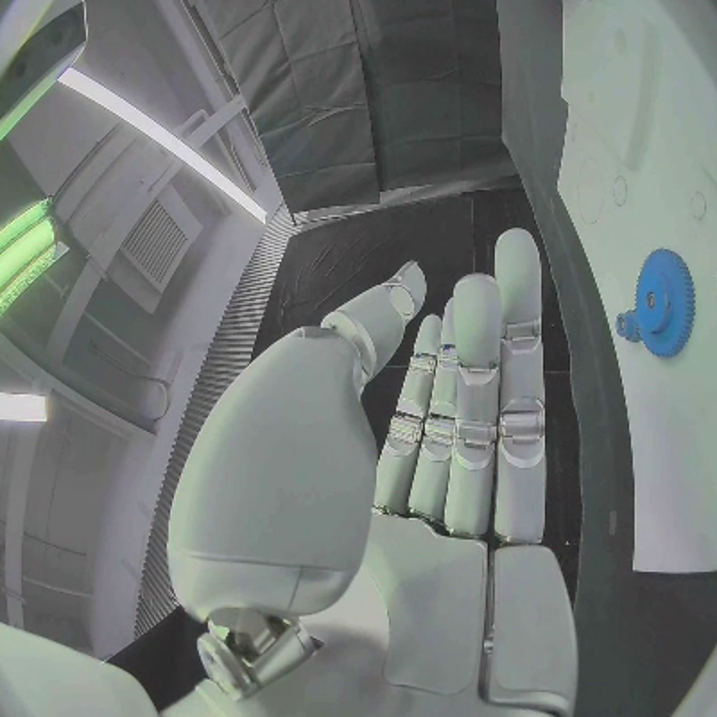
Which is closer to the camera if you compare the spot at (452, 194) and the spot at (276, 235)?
The spot at (452, 194).
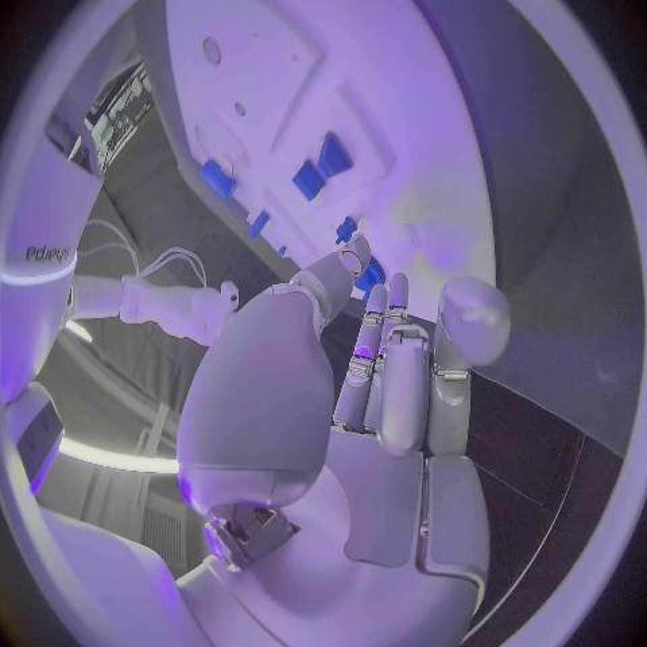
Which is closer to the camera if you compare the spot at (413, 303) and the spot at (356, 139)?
The spot at (356, 139).
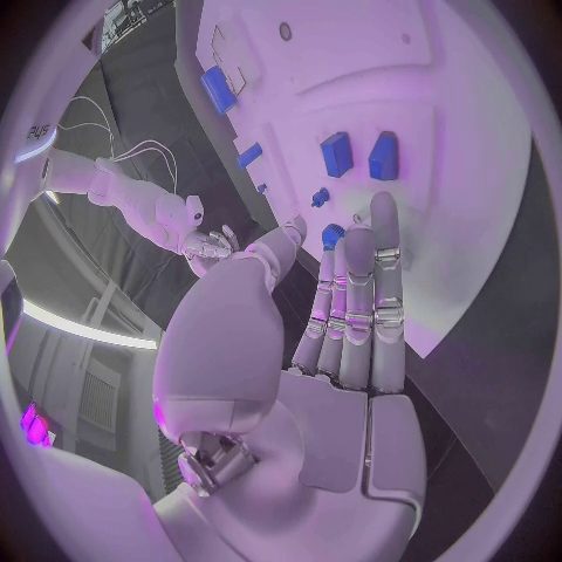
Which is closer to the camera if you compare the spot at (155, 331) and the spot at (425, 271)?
The spot at (425, 271).
